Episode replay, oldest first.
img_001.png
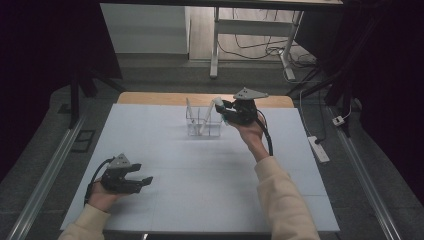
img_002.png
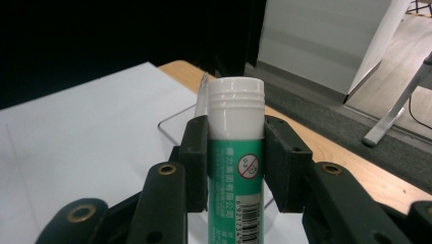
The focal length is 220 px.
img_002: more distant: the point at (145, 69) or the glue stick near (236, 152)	The point at (145, 69)
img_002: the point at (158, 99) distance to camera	43.3 cm
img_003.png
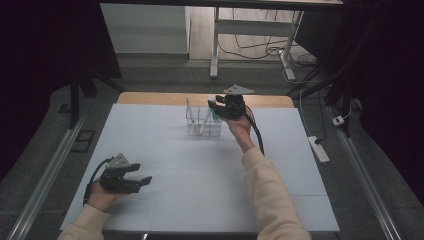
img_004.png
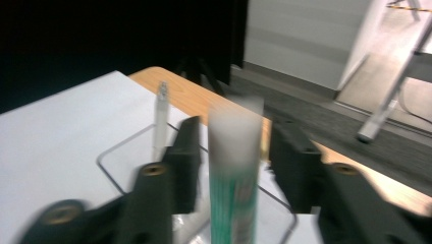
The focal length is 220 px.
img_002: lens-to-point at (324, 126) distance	137.2 cm
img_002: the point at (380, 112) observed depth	148.5 cm
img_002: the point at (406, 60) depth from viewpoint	211.3 cm
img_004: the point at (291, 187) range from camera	7.6 cm
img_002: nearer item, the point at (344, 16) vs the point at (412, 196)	The point at (412, 196)
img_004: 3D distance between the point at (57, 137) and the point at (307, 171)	36.3 cm
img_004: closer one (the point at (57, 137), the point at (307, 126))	The point at (57, 137)
